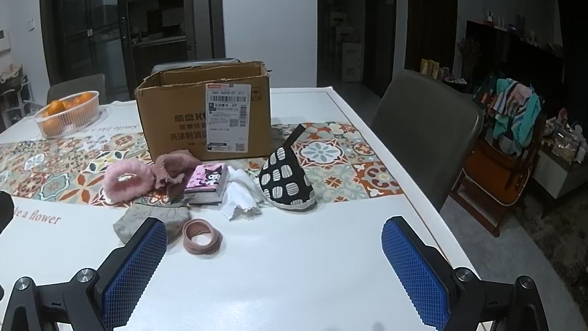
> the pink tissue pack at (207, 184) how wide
5.8 cm.
